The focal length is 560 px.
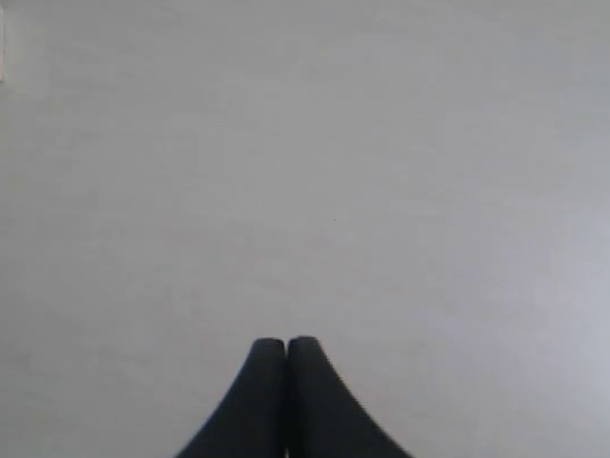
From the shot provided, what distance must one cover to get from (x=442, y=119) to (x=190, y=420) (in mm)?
239

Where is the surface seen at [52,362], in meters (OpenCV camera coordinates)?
(-0.141, 0.075, 0.311)

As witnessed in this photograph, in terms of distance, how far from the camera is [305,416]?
0.087 m

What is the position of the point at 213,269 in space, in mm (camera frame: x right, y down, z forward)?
(-54, 24, 328)

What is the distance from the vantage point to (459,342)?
366 millimetres

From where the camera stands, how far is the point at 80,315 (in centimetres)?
31.3

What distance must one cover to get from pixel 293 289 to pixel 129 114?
0.459 ft

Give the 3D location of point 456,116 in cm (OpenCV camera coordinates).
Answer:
(9.5, -7.1, 35.9)

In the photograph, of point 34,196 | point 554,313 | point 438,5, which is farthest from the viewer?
point 554,313

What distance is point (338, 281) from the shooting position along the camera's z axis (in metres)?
0.346

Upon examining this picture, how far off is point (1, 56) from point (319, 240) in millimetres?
204

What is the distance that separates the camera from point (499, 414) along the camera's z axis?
0.374 meters

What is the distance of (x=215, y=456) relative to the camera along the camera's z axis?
2.93 inches

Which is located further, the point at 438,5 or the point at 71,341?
the point at 438,5

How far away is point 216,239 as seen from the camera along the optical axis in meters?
0.328

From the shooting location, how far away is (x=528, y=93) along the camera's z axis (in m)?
0.370

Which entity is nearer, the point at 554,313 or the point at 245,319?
the point at 245,319

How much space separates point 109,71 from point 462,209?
0.229 meters

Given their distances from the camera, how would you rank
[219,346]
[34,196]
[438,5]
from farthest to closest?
1. [438,5]
2. [219,346]
3. [34,196]

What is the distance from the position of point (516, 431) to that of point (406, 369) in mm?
87

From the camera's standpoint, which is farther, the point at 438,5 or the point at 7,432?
the point at 438,5

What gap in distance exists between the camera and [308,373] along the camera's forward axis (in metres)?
0.099

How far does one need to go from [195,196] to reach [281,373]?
23.7cm
